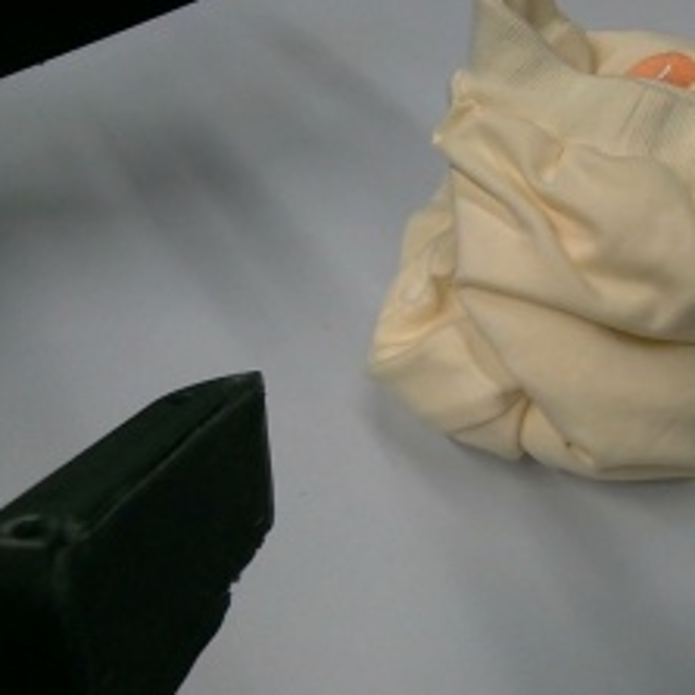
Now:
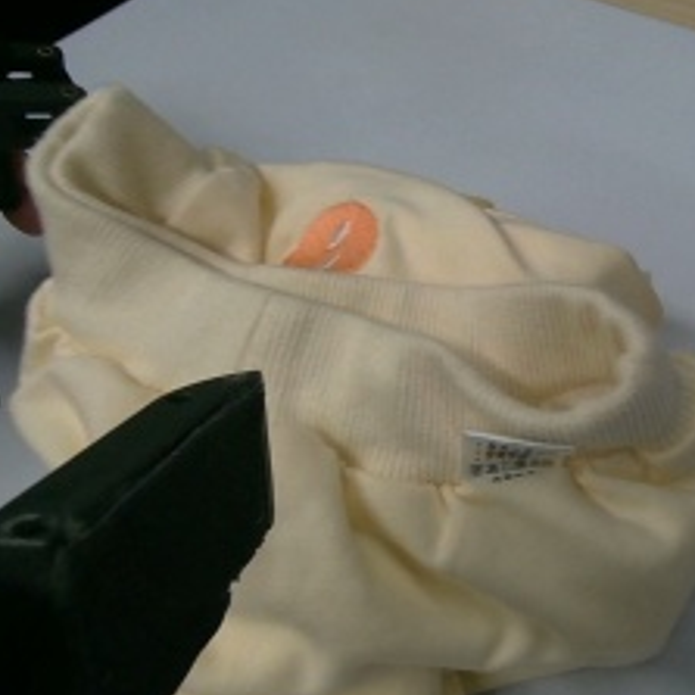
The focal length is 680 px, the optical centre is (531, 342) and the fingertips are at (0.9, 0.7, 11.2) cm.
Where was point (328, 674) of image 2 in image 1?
[674, 315]
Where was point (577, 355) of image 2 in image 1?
out of view
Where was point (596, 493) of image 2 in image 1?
out of view
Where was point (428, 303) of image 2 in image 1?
out of view
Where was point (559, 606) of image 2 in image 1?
out of view
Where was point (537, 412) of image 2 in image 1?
out of view
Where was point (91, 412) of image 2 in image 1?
[515, 148]
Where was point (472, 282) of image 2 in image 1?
out of view
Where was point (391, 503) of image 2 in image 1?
out of view
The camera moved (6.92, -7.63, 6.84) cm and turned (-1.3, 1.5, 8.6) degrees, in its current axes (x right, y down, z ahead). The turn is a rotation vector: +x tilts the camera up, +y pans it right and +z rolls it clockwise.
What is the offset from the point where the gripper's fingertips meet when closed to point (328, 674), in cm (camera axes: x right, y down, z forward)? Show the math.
Match in image 1: (674, 315)
Lens distortion: small
With the camera's turn undone = (674, 315) rotated by (1.3, -1.5, -8.6) degrees = (649, 280)
Shift in y = 280 - 674 = -394 px
Pixels from centre = 280 - 342 = -62 px
Depth = (focal length × move down - pixels from centre × move ahead) / shift = (680 × (-7.63) - (-62) × 6.84) / (-394) = (-5188.4 - (-424.08)) / (-394) = -4764.32 / (-394) = 12.1 cm
Right of the camera = (x - centre x) × depth / focal length = (328 - 531) × 12.1 / 680 = -3.6 cm
Down from the camera = (y - centre y) × depth / focal length = (674 - 342) × 12.1 / 680 = 5.9 cm
From the fingertips = (right, down, depth) - fingertips = (-3.6, 5.9, 12.1) - (0.9, 0.7, 11.2) = (-4.5, 5.2, 0.9) cm
If I closed now, would that point be between the fingertips? no
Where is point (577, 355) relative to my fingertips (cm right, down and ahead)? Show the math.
Match in image 1: out of view, so can't triangulate
Depth ≈ 13.1 cm
Right of the camera = (x - centre x) × depth / focal length = (577 - 531) × 13.1 / 680 = 0.9 cm
Down from the camera = (y - centre y) × depth / focal length = (355 - 342) × 13.1 / 680 = 0.3 cm
From the fingertips = (right, down, depth) - fingertips = (0.9, 0.3, 13.1) - (0.9, 0.7, 11.2) = (0.0, -0.4, 1.9) cm
If I closed now, would that point be between the fingertips? no
